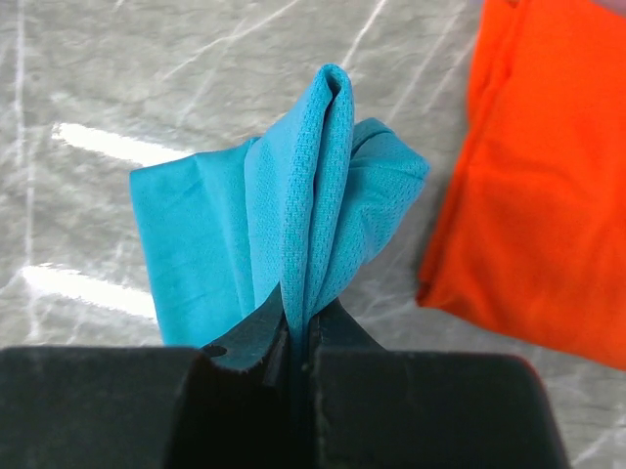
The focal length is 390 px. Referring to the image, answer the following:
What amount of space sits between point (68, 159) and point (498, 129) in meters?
0.277

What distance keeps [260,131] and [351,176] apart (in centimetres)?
15.7

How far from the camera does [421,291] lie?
0.841 feet

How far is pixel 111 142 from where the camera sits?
0.839 feet

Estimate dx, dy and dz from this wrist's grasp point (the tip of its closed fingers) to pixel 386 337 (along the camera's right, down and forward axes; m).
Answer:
(0.051, 0.055, 0.117)

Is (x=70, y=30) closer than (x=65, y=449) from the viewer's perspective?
No

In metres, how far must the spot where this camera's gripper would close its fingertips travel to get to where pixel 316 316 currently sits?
0.051

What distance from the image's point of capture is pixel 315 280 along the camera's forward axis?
0.332ft

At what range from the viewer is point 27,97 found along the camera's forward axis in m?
0.253

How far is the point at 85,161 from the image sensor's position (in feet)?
0.844

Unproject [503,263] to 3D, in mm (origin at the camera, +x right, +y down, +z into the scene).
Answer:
(114, 19, 239)

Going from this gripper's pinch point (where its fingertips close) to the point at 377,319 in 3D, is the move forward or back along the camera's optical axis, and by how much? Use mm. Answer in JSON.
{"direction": "forward", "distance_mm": 116}

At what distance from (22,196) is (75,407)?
0.973 ft

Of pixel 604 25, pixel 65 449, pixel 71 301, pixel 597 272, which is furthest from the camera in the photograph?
pixel 71 301

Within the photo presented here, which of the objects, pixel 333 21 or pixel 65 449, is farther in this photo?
pixel 333 21

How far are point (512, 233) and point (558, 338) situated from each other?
7.8 cm

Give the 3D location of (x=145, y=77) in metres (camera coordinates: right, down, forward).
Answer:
(-0.116, -0.102, 0.251)

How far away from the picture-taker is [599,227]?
241 mm

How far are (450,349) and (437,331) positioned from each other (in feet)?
0.052

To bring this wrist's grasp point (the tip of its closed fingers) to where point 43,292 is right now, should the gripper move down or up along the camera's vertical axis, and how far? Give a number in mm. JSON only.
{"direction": "down", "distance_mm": 24}

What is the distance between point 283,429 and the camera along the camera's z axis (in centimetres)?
7.3

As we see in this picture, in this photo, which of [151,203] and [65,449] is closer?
[65,449]

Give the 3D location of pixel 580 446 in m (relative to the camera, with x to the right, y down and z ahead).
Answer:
(0.186, 0.153, 0.272)

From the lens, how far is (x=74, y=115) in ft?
0.834

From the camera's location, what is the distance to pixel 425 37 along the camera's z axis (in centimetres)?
24.6

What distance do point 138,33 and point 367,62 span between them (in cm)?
15.0

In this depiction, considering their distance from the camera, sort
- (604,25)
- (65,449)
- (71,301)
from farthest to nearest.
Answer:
(71,301) → (604,25) → (65,449)
